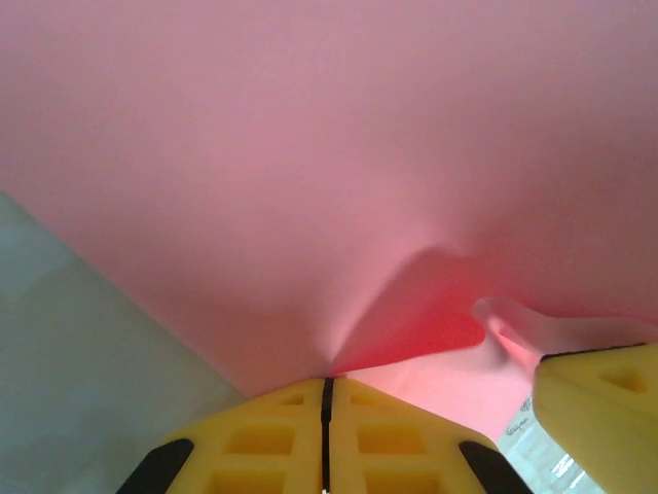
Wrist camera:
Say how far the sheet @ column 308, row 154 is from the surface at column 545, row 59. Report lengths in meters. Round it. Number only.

0.06

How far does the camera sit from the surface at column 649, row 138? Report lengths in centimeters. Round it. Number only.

12

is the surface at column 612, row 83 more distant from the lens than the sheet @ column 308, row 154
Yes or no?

yes

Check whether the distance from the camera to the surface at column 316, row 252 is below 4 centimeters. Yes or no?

no

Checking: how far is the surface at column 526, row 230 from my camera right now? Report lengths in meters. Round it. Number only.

0.10

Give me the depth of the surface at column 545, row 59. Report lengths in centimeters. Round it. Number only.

9

